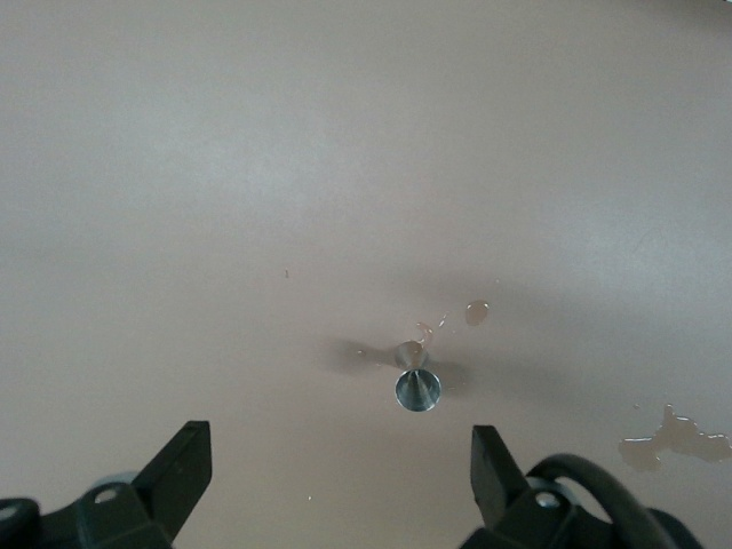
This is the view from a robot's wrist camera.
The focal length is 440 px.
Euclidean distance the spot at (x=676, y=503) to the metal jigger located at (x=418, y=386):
42.4cm
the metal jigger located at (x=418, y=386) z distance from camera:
47.9cm
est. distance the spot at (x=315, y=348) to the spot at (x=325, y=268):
10.6cm
